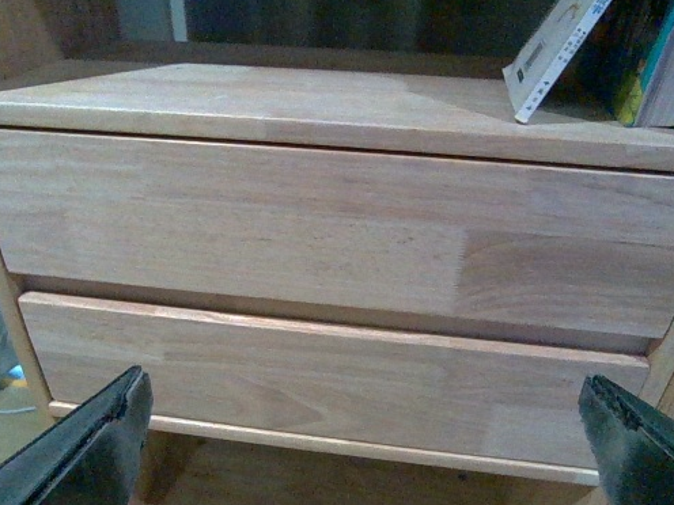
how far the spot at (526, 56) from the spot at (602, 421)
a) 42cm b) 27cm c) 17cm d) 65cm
a
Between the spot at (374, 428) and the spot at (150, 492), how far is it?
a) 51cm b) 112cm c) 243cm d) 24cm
a
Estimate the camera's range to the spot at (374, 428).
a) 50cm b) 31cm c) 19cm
a
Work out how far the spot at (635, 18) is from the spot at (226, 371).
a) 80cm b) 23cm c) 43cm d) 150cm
c
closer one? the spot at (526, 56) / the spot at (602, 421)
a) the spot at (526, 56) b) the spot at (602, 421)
b
